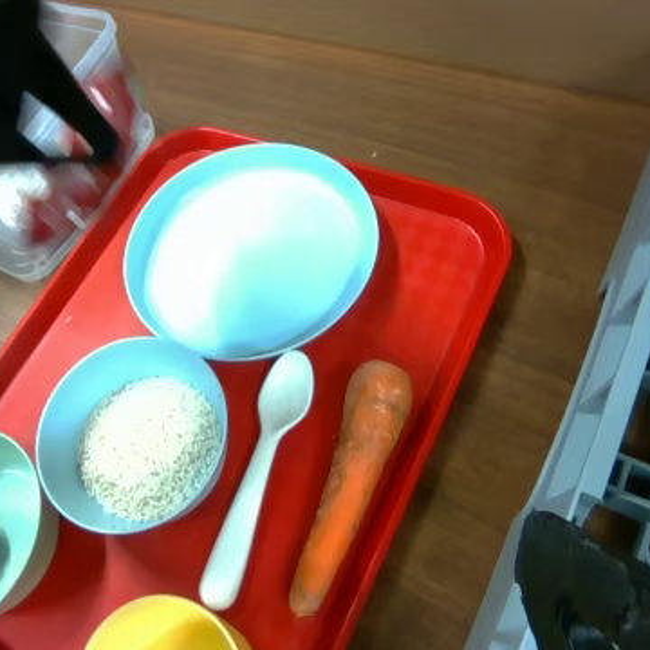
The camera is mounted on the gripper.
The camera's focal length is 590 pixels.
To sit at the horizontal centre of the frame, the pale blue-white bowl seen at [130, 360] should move right.
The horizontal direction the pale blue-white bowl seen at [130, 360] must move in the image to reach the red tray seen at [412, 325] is right.
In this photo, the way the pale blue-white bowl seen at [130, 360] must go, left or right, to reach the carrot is right.
